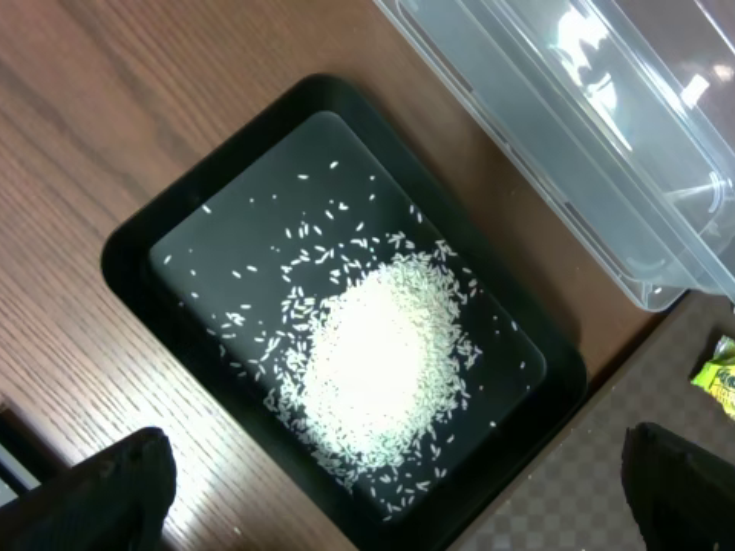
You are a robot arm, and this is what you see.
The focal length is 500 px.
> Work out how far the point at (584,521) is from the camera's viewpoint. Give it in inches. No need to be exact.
about 14 in
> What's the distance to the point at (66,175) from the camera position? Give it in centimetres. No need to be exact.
about 33 cm
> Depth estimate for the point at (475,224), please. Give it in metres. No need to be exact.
about 0.35 m
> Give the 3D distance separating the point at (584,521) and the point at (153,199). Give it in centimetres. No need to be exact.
about 37 cm
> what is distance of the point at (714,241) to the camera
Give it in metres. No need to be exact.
about 0.35 m
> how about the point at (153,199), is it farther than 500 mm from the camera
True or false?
false
